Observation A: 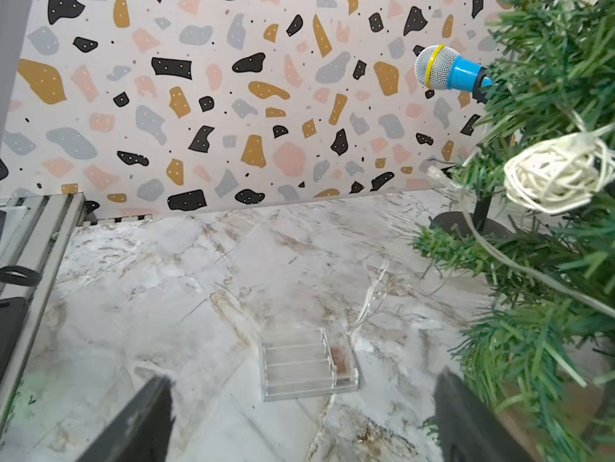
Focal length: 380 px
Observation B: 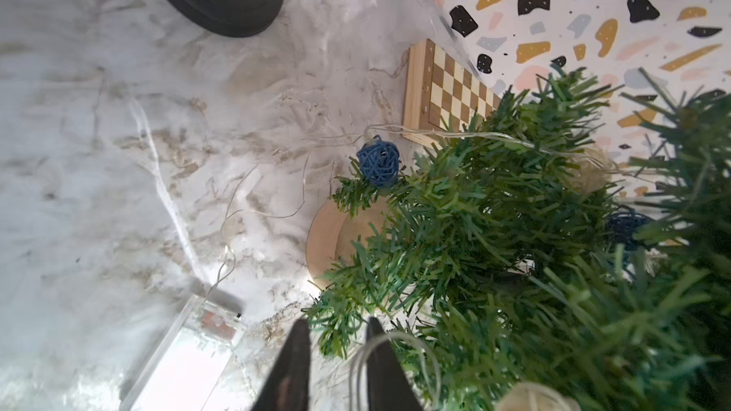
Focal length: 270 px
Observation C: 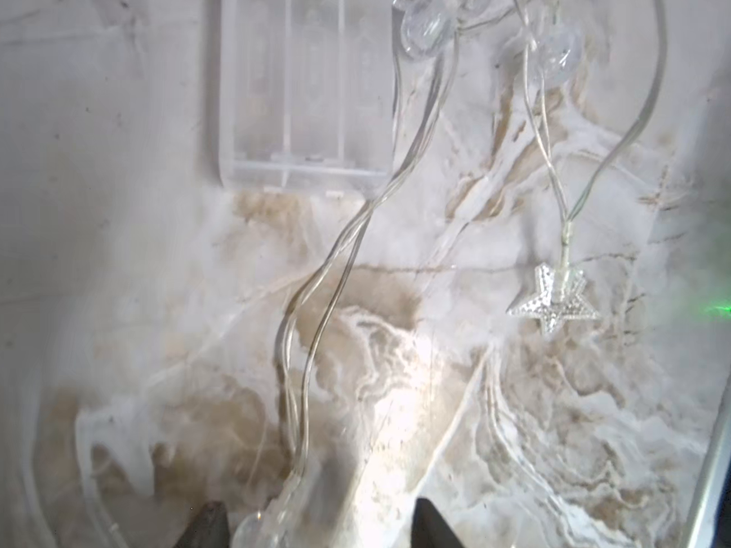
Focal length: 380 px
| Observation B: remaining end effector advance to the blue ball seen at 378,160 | 108 mm |
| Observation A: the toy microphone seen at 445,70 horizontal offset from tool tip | right by 166 mm |
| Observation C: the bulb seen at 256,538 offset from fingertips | left by 20 mm; down by 23 mm; forward by 10 mm |
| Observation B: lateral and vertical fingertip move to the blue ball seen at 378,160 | right by 26 mm; up by 14 mm |
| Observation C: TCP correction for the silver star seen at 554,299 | right by 86 mm; up by 27 mm |
